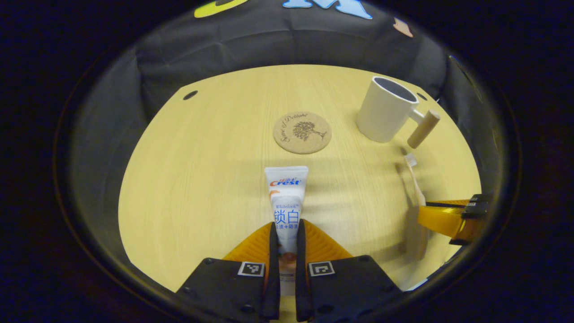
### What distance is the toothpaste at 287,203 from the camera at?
0.132 m.

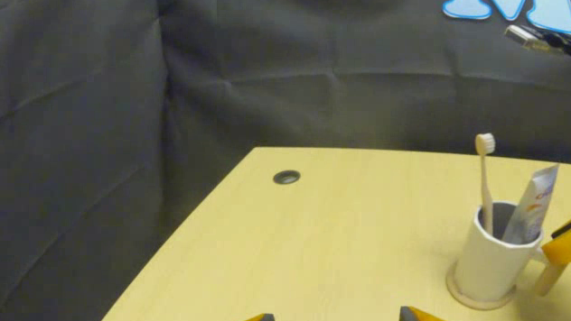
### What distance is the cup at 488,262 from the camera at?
0.207 m.

